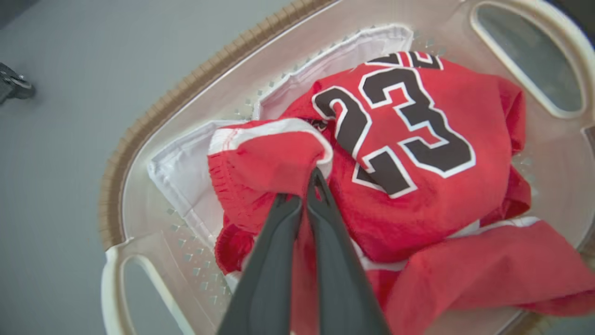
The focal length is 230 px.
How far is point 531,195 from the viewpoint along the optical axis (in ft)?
0.553

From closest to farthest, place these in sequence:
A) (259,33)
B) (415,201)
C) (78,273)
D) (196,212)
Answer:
(415,201)
(259,33)
(196,212)
(78,273)

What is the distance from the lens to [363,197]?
0.135 meters

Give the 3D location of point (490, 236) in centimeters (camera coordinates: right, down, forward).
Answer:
(10.4, 4.2, 12.0)

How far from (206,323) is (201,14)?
1.202ft

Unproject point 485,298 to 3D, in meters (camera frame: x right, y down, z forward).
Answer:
(0.096, 0.072, 0.112)

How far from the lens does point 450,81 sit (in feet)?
0.508

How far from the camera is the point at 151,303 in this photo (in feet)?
0.427

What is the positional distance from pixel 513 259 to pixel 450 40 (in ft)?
0.530

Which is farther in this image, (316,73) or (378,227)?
(316,73)

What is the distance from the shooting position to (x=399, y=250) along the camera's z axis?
0.418 ft

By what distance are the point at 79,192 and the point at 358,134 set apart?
0.368 metres

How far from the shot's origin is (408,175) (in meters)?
0.124

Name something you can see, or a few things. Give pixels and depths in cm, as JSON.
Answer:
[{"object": "clothing", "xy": [380, 218], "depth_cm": 12.8}, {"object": "basket", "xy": [209, 88], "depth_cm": 15.3}]

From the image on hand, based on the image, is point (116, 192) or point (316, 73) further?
point (316, 73)

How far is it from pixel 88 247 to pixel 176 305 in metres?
0.240

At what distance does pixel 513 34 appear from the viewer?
14.4 cm

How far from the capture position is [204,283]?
175 mm
